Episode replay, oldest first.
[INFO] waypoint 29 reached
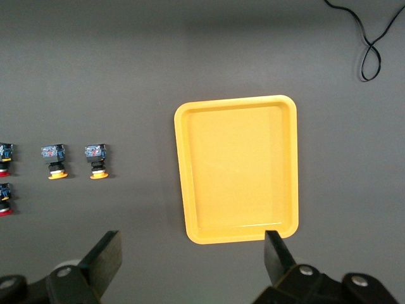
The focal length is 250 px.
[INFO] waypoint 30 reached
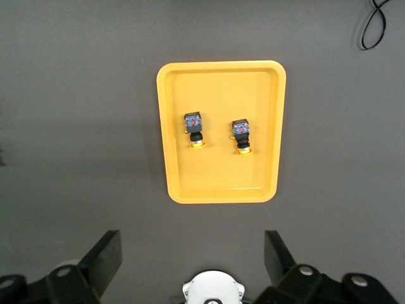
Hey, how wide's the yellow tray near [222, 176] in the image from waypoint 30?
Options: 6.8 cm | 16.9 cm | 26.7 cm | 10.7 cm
26.7 cm
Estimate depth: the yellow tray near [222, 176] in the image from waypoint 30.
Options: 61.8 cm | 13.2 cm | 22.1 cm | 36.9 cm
61.8 cm
